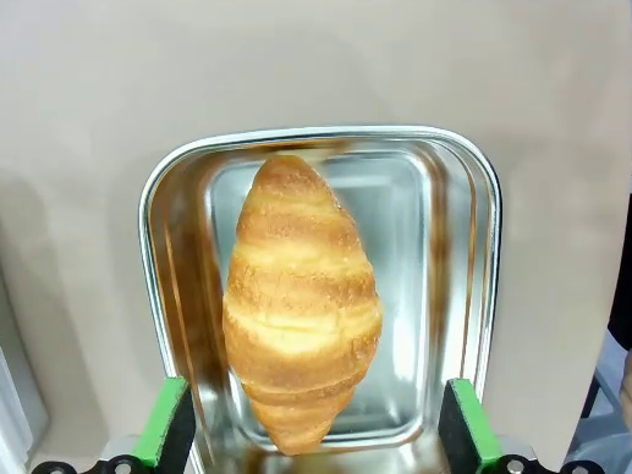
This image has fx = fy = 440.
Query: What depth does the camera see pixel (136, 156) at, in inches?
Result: 7.6in
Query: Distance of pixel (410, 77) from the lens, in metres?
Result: 0.188m
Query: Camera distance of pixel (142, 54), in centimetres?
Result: 18.1cm
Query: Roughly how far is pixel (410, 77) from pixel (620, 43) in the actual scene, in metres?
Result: 0.125m
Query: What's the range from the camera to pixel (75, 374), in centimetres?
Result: 22.5cm
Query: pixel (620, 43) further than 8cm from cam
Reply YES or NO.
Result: YES
